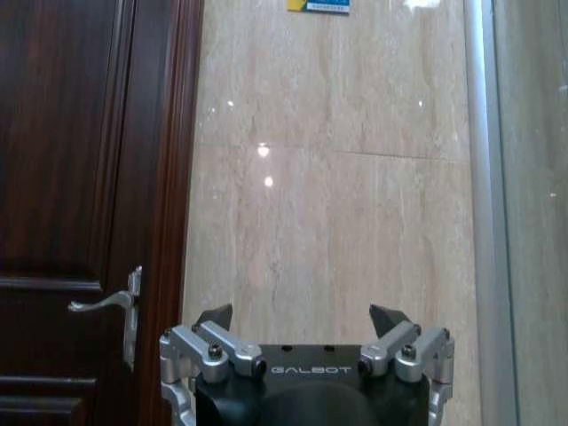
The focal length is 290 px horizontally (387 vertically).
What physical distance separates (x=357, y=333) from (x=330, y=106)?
0.989 ft

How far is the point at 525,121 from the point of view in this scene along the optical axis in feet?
1.547

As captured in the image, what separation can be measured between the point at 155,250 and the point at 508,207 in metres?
0.579

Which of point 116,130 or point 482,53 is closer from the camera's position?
point 482,53

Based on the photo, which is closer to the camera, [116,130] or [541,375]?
[541,375]

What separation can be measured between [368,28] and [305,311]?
411 mm

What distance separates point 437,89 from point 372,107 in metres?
0.128

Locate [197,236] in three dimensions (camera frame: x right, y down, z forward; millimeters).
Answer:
(-147, 25, 486)

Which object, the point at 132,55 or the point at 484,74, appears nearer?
the point at 484,74

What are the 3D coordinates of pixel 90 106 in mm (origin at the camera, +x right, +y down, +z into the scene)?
(-412, -175, 608)

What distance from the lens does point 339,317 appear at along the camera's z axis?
18.69 inches

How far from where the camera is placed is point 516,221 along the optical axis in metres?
0.458

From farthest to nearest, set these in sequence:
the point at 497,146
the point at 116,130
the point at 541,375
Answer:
the point at 116,130, the point at 497,146, the point at 541,375

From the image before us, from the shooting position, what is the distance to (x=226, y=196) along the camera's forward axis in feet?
1.628

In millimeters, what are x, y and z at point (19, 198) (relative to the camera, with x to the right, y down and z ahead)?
(-536, -28, 580)

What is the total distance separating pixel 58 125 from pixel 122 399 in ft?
1.449

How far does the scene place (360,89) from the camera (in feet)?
1.730

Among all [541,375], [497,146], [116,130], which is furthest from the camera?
[116,130]

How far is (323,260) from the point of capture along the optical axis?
0.486m

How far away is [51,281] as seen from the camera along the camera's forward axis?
558 millimetres

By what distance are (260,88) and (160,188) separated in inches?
8.66

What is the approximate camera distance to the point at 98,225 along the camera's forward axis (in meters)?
0.576

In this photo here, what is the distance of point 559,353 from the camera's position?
399 millimetres
